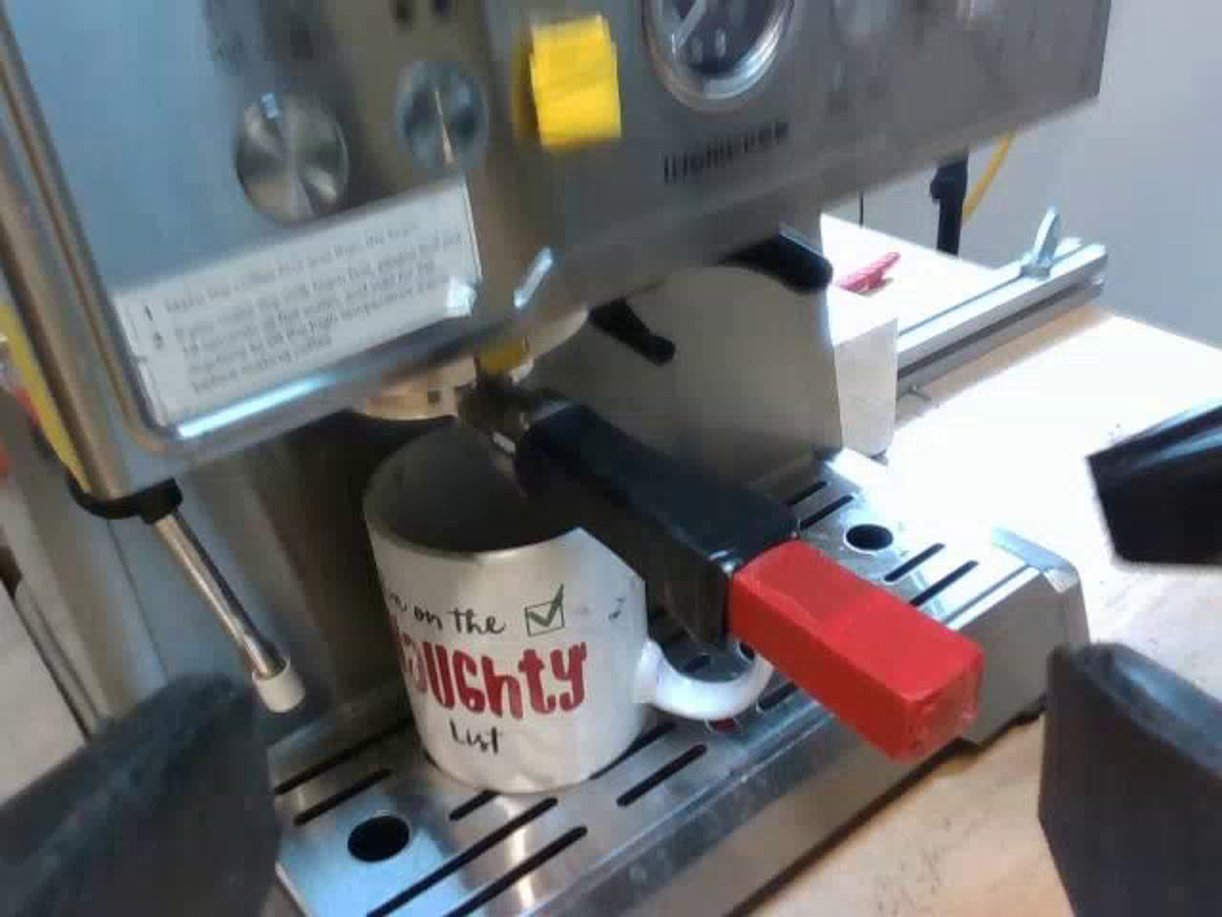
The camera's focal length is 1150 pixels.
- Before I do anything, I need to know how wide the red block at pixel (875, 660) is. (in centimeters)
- Approximately 2.3 centimeters.
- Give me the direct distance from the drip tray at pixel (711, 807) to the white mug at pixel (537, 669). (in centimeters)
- Approximately 7.2 centimeters.
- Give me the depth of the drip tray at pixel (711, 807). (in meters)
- Approximately 0.354 meters.
